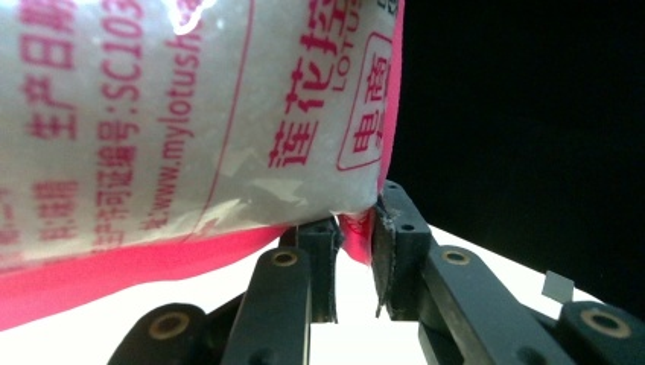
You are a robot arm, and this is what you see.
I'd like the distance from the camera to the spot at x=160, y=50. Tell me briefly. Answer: 4.4 cm, roughly.
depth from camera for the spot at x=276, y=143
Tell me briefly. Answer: Close to 6.1 cm.
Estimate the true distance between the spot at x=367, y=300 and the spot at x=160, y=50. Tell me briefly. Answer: About 19.6 cm.
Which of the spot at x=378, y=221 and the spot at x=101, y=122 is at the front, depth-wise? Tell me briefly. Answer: The spot at x=101, y=122, by the look of it.
